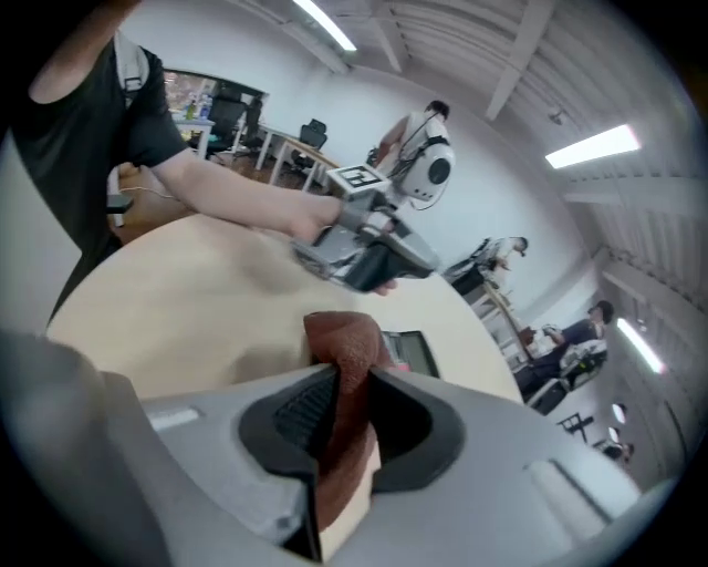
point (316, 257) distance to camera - 0.190 meters
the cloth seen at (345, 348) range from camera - 0.099 meters
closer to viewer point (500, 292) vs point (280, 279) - point (280, 279)
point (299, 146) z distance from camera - 1.628 meters
